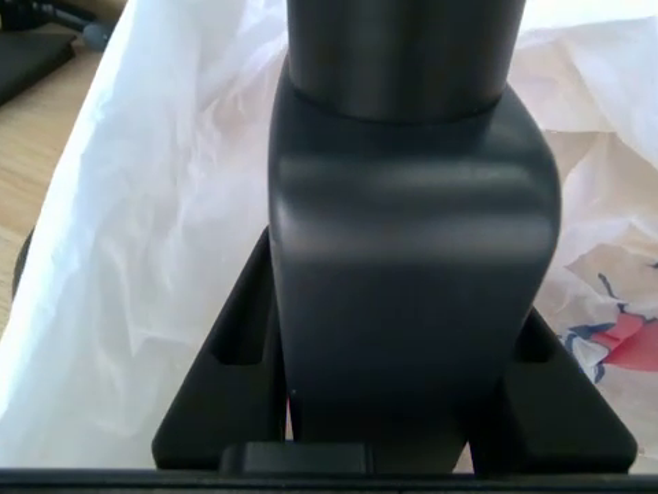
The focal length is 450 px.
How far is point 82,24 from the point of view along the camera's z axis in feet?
1.449

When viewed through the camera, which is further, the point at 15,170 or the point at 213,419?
the point at 15,170

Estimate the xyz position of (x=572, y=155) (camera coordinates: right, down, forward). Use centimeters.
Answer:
(11.2, -4.2, 20.6)

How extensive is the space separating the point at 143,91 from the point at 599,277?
19.4 cm

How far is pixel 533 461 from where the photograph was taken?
0.215 feet

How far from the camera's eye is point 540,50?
0.171 meters

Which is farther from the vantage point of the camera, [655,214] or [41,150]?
[41,150]

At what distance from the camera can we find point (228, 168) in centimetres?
15.4

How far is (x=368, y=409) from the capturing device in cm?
7.9

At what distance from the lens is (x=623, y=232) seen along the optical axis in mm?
202

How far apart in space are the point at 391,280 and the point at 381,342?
13mm

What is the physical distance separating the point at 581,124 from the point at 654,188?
0.040 meters

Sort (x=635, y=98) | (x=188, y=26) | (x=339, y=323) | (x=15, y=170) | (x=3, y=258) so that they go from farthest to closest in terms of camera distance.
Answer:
(x=15, y=170)
(x=3, y=258)
(x=635, y=98)
(x=188, y=26)
(x=339, y=323)

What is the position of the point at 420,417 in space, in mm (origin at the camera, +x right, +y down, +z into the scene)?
(16, 31, 81)

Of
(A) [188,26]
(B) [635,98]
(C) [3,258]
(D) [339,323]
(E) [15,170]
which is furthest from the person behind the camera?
(E) [15,170]

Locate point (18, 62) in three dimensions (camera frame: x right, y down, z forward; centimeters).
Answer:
(-25.3, -15.1, 37.5)

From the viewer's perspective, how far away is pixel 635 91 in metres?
0.165

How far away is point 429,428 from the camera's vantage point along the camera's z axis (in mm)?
84

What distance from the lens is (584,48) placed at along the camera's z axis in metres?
0.163

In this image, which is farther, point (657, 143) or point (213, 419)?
point (657, 143)

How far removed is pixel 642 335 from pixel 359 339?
0.163 m

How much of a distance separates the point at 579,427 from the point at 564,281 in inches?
5.73
